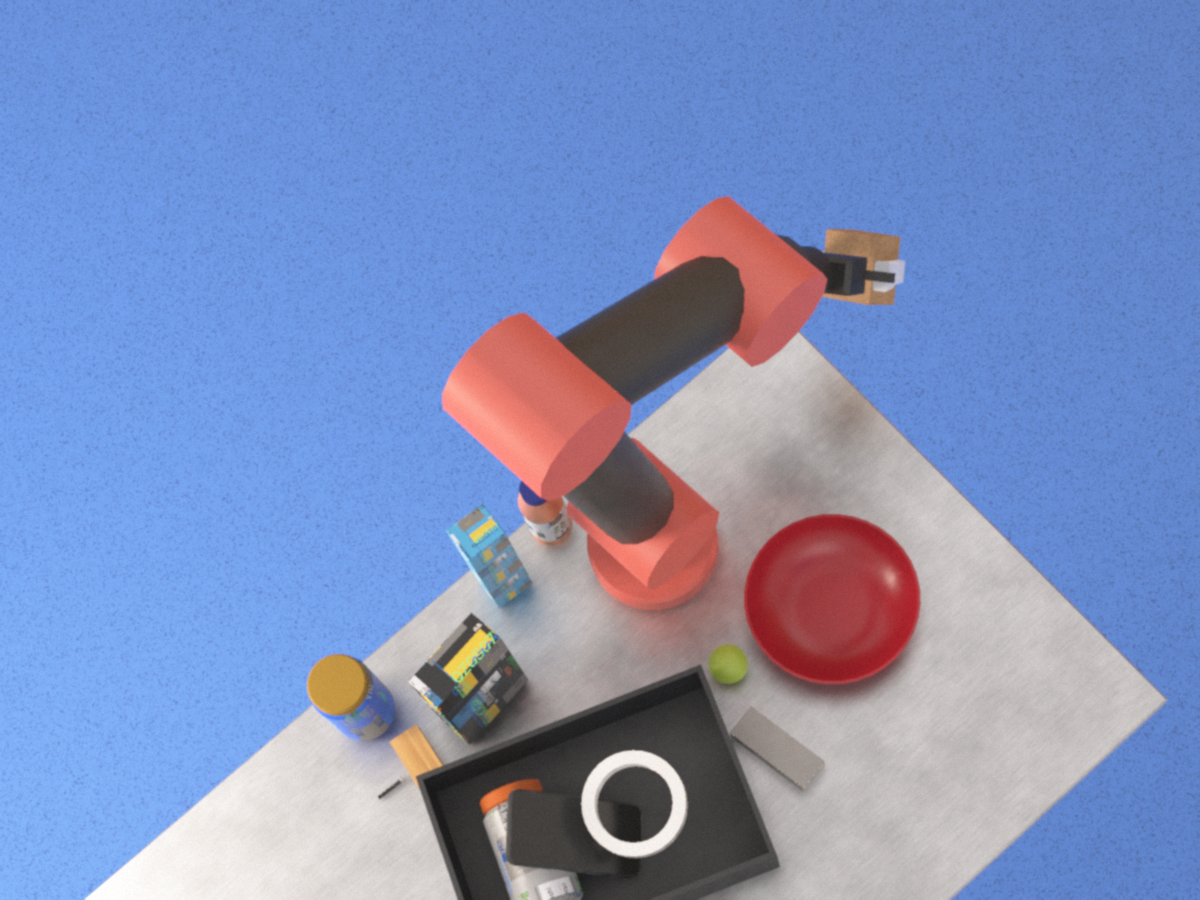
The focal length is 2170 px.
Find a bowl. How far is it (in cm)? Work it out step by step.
Pixel: (832, 599)
Edge pixels: (744, 599), (920, 599)
Apparent span = 920 - 744 = 176 px
Real span ≈ 17.5 cm
Depth = focal length × real span / apparent span = 2170 × 17.5 / 176 = 215.8 cm
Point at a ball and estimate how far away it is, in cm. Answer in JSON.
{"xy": [728, 663], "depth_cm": 215.6}
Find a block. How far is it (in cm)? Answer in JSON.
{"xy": [415, 752], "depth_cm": 218.0}
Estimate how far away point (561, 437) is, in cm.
164.8
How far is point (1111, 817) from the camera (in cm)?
284.8
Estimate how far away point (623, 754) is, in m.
2.10
